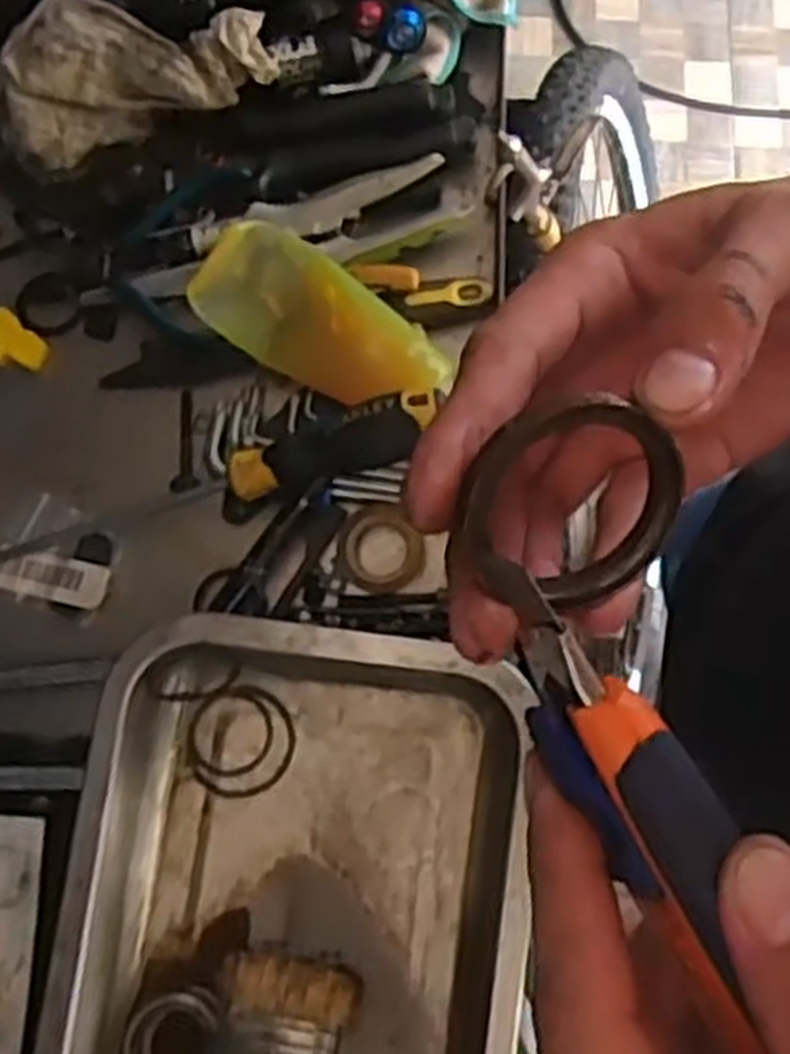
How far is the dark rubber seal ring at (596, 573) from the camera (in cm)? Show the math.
Edges: (456, 507), (681, 507)
True size ≈ 4.8 cm
Size in pixels = 681 - 456 = 225 px
Focal length ≈ 1070 px
Depth = focal length * true size / size in pixels = 1070 * 4.8 / 225 = 22.8 cm
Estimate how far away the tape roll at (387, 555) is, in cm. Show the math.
Edges: (381, 504), (381, 594)
True size ≈ 4.4 cm
Size in pixels = 594 - 504 = 90 px
Depth = focal length * true size / size in pixels = 1070 * 4.4 / 90 = 52.3 cm
